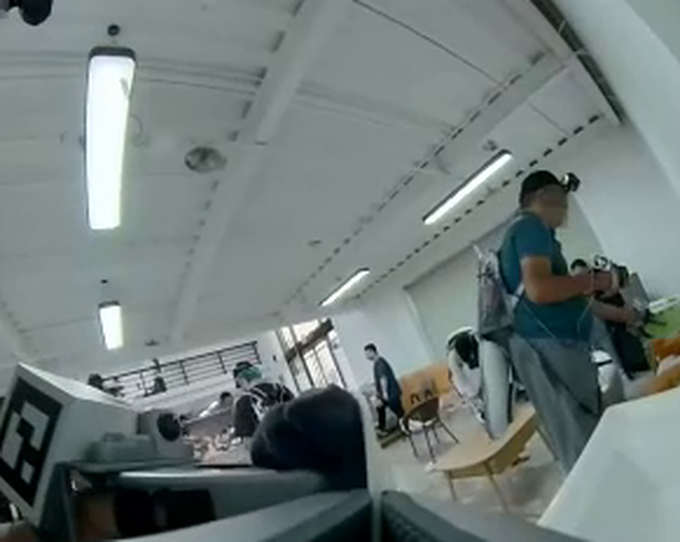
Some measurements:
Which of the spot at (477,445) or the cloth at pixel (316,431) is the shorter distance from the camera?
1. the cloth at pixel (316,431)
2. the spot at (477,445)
1
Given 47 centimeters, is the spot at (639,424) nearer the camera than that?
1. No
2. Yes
1
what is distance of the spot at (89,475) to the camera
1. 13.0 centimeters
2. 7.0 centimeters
1
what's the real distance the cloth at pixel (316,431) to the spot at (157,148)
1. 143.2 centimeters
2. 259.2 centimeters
2
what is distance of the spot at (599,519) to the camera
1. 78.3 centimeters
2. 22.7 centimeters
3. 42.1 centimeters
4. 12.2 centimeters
3
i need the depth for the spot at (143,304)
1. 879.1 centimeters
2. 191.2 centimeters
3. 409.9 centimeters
3
